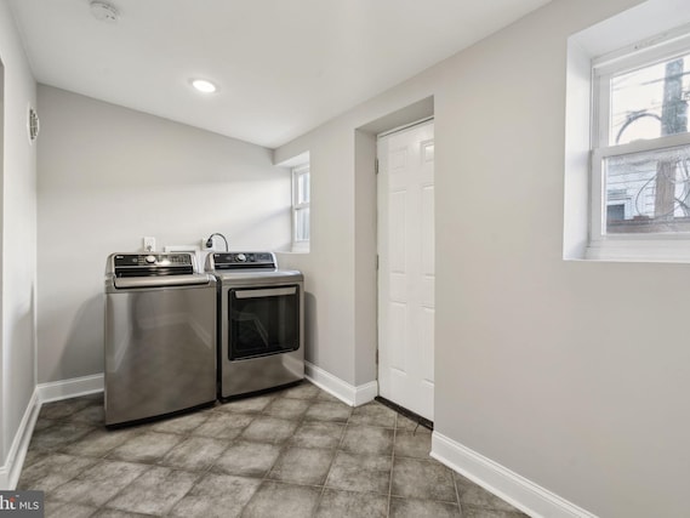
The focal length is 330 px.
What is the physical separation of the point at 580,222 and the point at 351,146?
5.28 ft

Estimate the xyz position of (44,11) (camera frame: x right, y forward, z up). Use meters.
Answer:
(-1.54, 1.71, 1.26)

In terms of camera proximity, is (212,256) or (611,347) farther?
(212,256)

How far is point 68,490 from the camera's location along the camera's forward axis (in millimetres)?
1589

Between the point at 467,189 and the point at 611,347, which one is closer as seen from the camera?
the point at 611,347

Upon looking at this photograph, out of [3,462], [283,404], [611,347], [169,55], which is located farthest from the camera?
[283,404]

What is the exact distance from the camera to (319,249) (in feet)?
9.48

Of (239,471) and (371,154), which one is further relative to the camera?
(371,154)

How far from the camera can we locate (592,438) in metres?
1.29

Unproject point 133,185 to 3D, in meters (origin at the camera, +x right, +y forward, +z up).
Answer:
(-1.81, 2.86, 0.63)

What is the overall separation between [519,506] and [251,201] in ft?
10.3

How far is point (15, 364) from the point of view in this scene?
5.92ft

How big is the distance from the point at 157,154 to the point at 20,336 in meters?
1.71

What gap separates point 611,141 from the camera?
4.61 feet

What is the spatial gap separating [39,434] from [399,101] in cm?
307

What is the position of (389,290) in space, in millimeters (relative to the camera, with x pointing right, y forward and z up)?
(339, 2499, -237)

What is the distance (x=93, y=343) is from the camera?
2.74 meters

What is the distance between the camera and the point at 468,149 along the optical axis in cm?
173

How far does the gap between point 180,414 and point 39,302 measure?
55.0 inches

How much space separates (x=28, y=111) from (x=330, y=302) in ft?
7.81

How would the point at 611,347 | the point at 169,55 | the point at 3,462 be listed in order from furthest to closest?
the point at 169,55 > the point at 3,462 > the point at 611,347

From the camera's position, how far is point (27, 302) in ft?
7.13

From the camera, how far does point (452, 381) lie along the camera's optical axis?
71.3 inches
